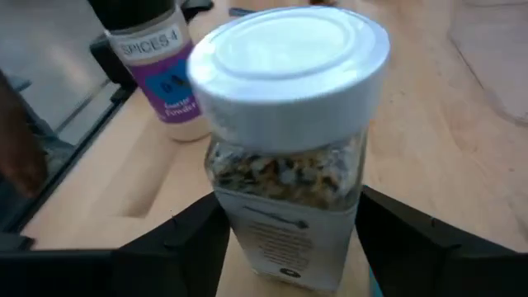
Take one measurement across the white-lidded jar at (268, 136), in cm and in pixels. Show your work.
True size ≈ 4.1 cm
Edges: (211, 125), (364, 156)
Size in the image = √((364 - 211)² + (156 - 125)²) = 156 px
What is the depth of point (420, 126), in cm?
18.6
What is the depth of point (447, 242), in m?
0.06
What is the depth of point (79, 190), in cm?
21.2
